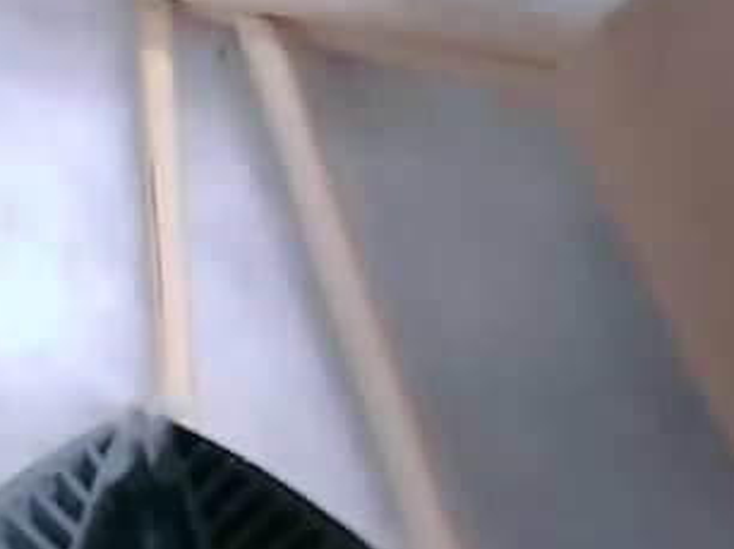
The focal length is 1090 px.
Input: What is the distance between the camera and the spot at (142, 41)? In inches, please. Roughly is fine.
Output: 5 in
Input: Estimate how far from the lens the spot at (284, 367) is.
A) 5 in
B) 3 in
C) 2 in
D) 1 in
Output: A
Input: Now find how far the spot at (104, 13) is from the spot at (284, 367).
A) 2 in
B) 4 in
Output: A
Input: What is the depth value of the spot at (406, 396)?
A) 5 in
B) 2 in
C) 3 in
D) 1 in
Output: A
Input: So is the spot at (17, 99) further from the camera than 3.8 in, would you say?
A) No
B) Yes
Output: B
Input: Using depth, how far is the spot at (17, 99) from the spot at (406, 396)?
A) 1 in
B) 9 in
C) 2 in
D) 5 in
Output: C
